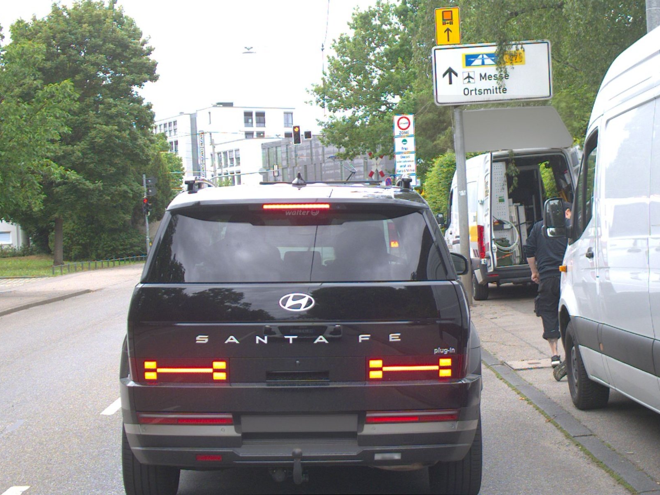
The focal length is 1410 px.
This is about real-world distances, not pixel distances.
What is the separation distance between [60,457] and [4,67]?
2835 centimetres

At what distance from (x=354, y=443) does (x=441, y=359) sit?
58 centimetres

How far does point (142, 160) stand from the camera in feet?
199

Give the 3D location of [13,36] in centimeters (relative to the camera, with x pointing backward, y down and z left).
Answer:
(-3612, -535, 806)

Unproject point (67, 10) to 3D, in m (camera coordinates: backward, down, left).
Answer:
(-61.53, -10.25, 11.39)

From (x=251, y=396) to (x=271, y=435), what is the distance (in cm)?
22

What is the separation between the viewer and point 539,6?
2641 centimetres

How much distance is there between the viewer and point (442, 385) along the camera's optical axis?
21.8ft

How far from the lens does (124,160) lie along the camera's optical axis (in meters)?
61.6

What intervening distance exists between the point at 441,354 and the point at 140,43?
2190 inches

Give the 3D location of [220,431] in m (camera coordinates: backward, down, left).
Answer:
(-6.70, 0.86, 0.52)

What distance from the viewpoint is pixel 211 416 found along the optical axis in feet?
22.0

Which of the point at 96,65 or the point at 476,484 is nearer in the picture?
the point at 476,484

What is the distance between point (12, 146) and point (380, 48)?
28608 millimetres

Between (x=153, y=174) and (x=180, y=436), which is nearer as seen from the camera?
(x=180, y=436)

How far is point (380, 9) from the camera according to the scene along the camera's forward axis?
63.0 meters

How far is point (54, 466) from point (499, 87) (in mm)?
16201

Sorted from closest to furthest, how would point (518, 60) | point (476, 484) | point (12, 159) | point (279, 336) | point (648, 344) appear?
point (279, 336) < point (476, 484) < point (648, 344) < point (518, 60) < point (12, 159)

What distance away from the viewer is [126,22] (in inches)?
2386

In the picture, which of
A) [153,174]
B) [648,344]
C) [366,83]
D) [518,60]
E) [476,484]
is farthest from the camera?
[153,174]

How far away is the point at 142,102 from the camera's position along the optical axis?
60444 mm

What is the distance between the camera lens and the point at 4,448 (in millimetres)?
9660

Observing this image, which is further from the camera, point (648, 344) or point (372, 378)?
point (648, 344)
